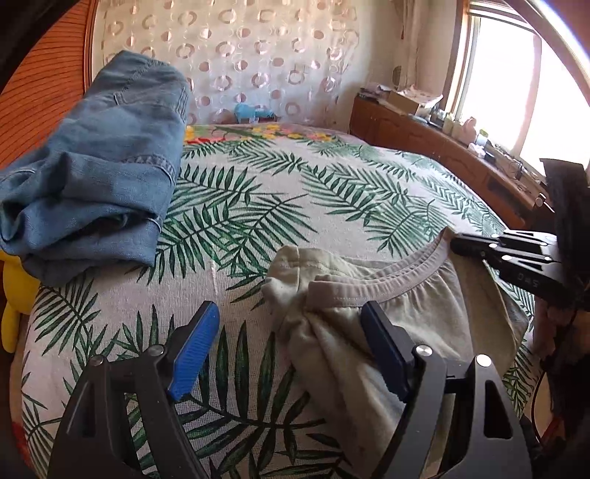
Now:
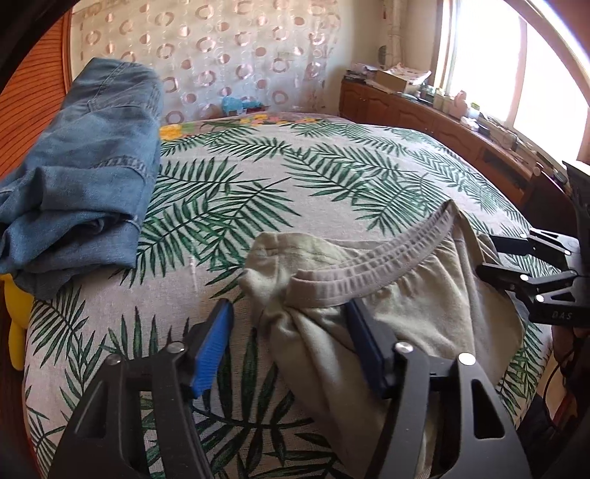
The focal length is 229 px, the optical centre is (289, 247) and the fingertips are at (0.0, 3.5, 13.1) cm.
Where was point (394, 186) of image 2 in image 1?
[402, 210]
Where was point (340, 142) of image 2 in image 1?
[354, 163]
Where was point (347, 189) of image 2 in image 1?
[360, 210]
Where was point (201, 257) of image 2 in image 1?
[222, 263]
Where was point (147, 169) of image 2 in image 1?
[174, 171]
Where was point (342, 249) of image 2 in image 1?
[355, 267]
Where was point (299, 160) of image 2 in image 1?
[316, 178]
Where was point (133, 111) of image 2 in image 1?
[162, 111]
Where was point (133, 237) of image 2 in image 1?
[154, 236]
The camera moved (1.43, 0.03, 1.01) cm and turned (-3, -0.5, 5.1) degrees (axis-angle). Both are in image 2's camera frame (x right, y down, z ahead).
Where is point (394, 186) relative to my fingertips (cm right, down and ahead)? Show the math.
Same point in image 1: (402, 210)
Lens distortion: too large to triangulate
Estimated depth ≈ 22.6 cm
Right of the camera ≈ 11.5 cm
Down from the camera ≈ -6.8 cm
Offset = (right, down, depth) - fingertips = (11.5, -6.8, 22.6) - (0.0, 3.5, 13.1) = (11.5, -10.3, 9.5) cm
If I closed now, would that point be between the fingertips? no
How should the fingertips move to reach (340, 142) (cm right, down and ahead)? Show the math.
Same point in image 1: (354, 163)
Lens distortion: small
With the camera's turn undone = (354, 163) rotated by (3, 0.5, -5.1) degrees = (349, 143)
Disparity in x = 349 - 340 = 9 px, too small to triangulate
Estimated depth ≈ 29.7 cm
Right of the camera ≈ 7.3 cm
Down from the camera ≈ -15.1 cm
Offset = (right, down, depth) - fingertips = (7.3, -15.1, 29.7) - (0.0, 3.5, 13.1) = (7.3, -18.6, 16.6) cm
If I closed now, would that point be between the fingertips? no
